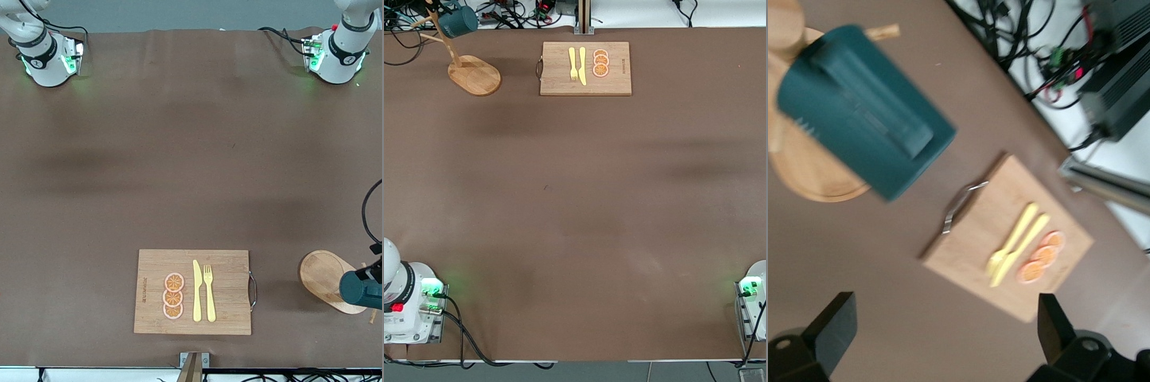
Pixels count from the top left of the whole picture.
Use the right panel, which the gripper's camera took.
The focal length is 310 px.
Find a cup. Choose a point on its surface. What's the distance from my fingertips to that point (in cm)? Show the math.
Where the fingertips would meet: at (946, 311), depth ≈ 16.4 cm
Cup: at (860, 112), depth ≈ 17.7 cm
Ahead = object depth − fingertip depth = 17.7 − 16.4 = 1.3 cm
Right of the fingertips ≈ -5.0 cm
Down from the fingertips ≈ -10.9 cm
Distance = √(ahead² + right² + down²) = √(1.3² + (-5.0)² + (-10.9)²) = 12.1 cm
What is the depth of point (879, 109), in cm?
17.6
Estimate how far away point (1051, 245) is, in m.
0.636
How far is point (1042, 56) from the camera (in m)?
0.519
